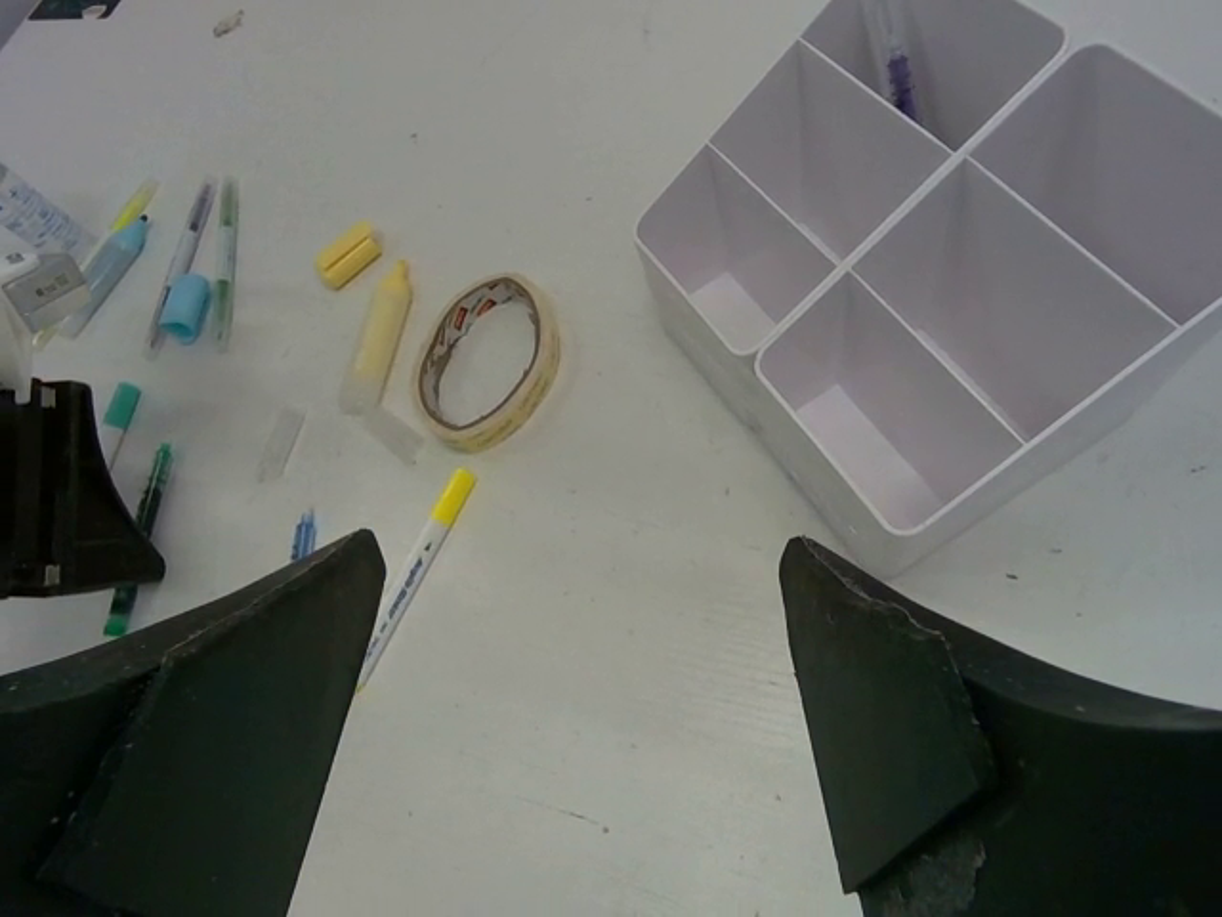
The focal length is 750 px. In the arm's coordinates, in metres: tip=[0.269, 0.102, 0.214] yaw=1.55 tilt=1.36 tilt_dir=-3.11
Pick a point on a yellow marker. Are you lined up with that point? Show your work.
Yellow marker: at (451, 501)
Spot straight below the gripper: (707, 710)
Gap right in the picture ~ -0.124 m
Gap up in the picture ~ 0.105 m
Picture right, in the arm's axes = (cos(yaw), sin(yaw)) = (cos(1.55), sin(1.55)) = (0.021, 1.000)
Picture up, in the arm's axes = (-sin(yaw), cos(yaw)) = (-1.000, 0.021)
Move = gap right * picture right + gap up * picture up = -0.124 * (0.021, 1.000) + 0.105 * (-1.000, 0.021) = (-0.108, -0.122) m
New position = tip + move = (0.269, 0.102) + (-0.108, -0.122) = (0.161, -0.020) m
Length of the move = sqrt((-0.108)**2 + (-0.122)**2) = 0.163 m
Lined up (within 0.02 m)? 0.163 >= 0.02, so no
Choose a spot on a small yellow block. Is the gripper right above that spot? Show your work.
Small yellow block: at (354, 249)
Spot straight below the gripper: (707, 710)
Gap right in the picture ~ -0.202 m
Gap up in the picture ~ 0.278 m
Picture right, in the arm's axes = (cos(yaw), sin(yaw)) = (cos(1.55), sin(1.55)) = (0.021, 1.000)
Picture up, in the arm's axes = (-sin(yaw), cos(yaw)) = (-1.000, 0.021)
Move = gap right * picture right + gap up * picture up = -0.202 * (0.021, 1.000) + 0.278 * (-1.000, 0.021) = (-0.282, -0.196) m
New position = tip + move = (0.269, 0.102) + (-0.282, -0.196) = (-0.013, -0.094) m
Length of the move = sqrt((-0.282)**2 + (-0.196)**2) = 0.343 m
Lined up (within 0.02 m)? 0.343 >= 0.02, so no
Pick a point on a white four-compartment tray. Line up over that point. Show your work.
White four-compartment tray: at (930, 310)
Spot straight below the gripper: (707, 710)
Gap right in the picture ~ 0.117 m
Gap up in the picture ~ 0.168 m
Picture right, in the arm's axes = (cos(yaw), sin(yaw)) = (cos(1.55), sin(1.55)) = (0.021, 1.000)
Picture up, in the arm's axes = (-sin(yaw), cos(yaw)) = (-1.000, 0.021)
Move = gap right * picture right + gap up * picture up = 0.117 * (0.021, 1.000) + 0.168 * (-1.000, 0.021) = (-0.166, 0.121) m
New position = tip + move = (0.269, 0.102) + (-0.166, 0.121) = (0.103, 0.223) m
Length of the move = sqrt((-0.166)**2 + 0.121**2) = 0.205 m
Lined up before the move (within 0.02 m)? 0.205 >= 0.02, so no
